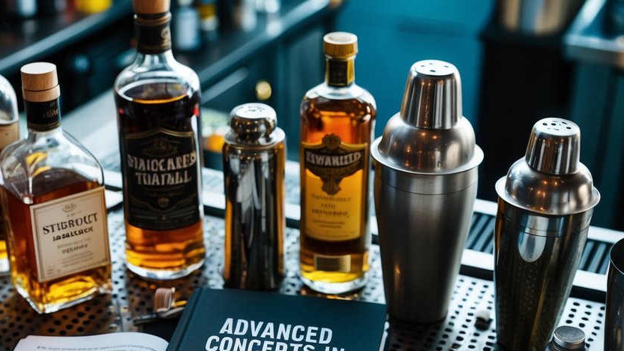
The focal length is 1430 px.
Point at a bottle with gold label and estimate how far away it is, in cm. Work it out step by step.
Location: (335, 175)
Edge pixels: (331, 293), (339, 33)
Apparent size = √((339 − 331)² + (293 − 33)²) = 260 px
True size ≈ 25.0 cm
Depth = focal length × true size ÷ apparent size = 1430 × 25.0 ÷ 260 = 137.5 cm
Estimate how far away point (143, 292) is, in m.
1.462
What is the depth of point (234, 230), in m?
1.412
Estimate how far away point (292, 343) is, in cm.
130.3
